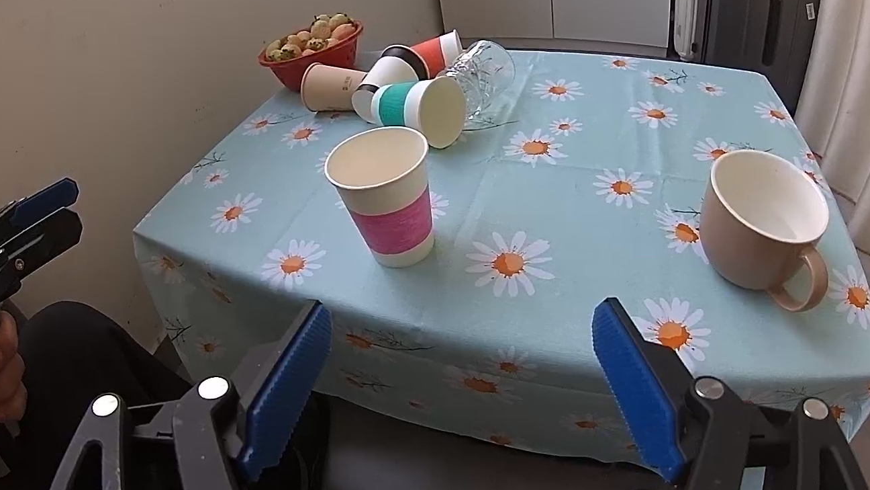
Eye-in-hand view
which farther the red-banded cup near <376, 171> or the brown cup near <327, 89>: The brown cup
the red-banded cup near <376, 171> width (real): 6.1 cm
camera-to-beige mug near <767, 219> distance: 27.1 cm
